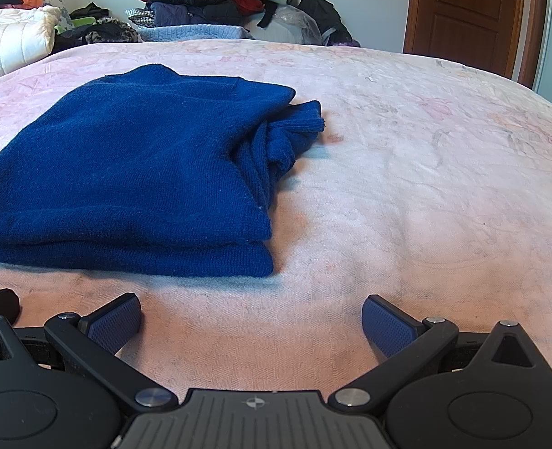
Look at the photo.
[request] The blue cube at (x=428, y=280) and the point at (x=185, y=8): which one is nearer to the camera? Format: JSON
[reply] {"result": null}
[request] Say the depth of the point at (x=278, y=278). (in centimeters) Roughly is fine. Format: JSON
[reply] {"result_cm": 17}
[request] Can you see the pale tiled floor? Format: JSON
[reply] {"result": false}
